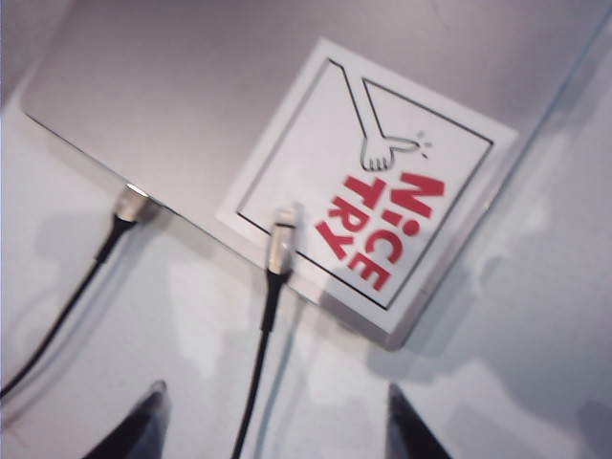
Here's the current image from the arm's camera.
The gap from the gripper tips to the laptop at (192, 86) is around 15.6 centimeters.
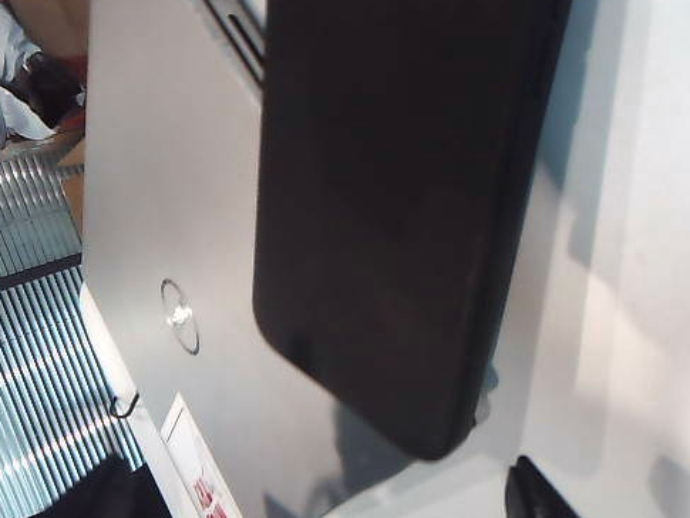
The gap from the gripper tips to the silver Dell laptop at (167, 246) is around 23.0 centimeters.
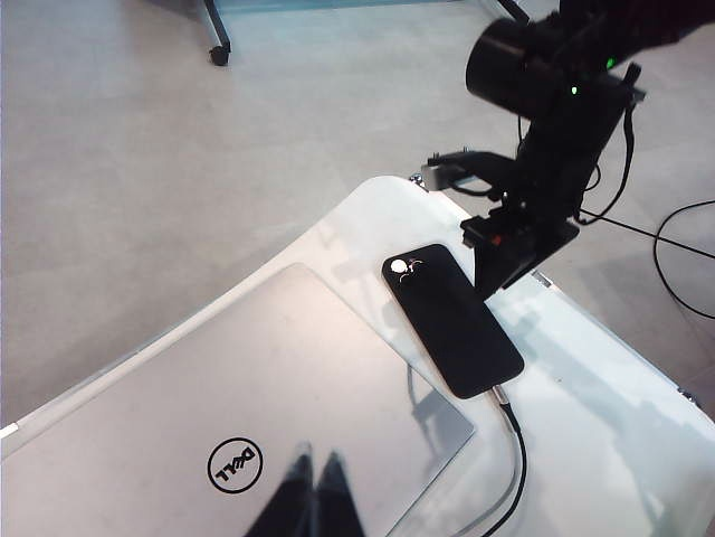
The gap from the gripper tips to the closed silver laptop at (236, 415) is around 33.1 centimeters.
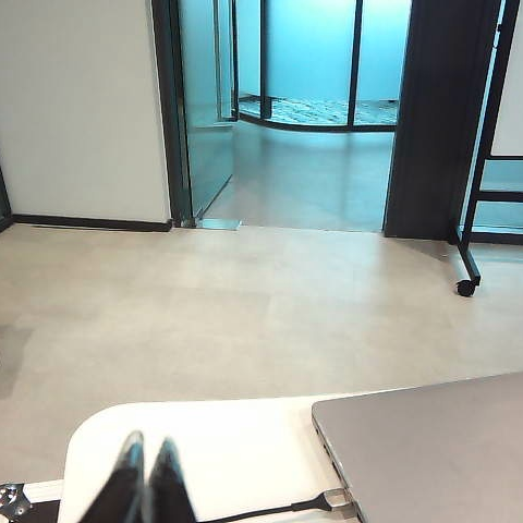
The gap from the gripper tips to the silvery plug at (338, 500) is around 29.7 centimeters.
